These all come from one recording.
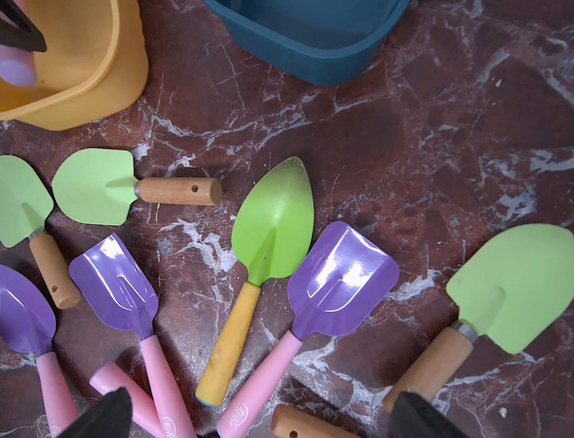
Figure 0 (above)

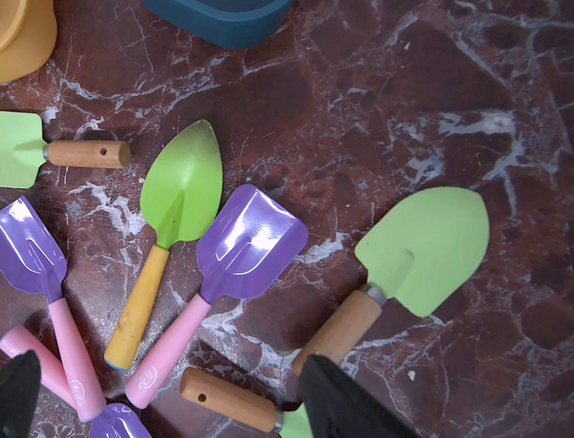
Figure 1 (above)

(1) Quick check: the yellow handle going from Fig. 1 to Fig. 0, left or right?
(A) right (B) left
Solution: (A) right
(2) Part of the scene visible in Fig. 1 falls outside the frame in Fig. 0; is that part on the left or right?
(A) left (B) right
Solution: (B) right
